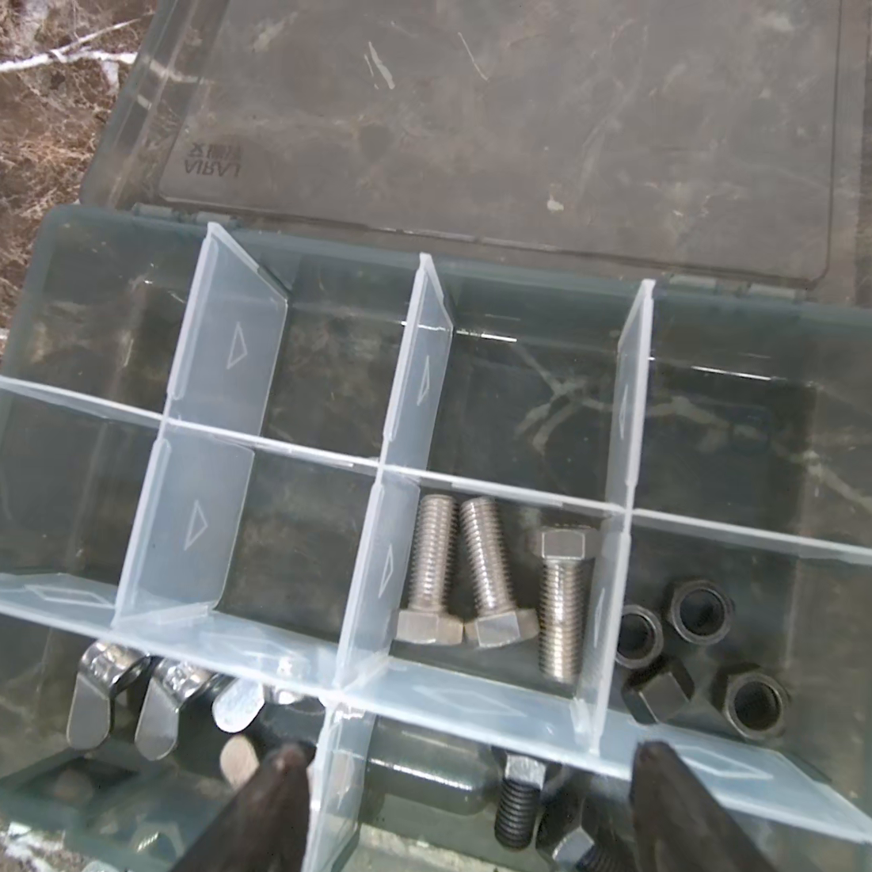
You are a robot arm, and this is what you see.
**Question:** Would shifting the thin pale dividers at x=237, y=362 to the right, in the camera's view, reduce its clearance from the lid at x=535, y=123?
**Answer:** Yes.

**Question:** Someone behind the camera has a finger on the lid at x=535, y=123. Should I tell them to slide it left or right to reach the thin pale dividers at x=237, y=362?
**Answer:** Left.

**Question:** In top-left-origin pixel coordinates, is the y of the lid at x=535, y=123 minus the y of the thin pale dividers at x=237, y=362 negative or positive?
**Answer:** Negative.

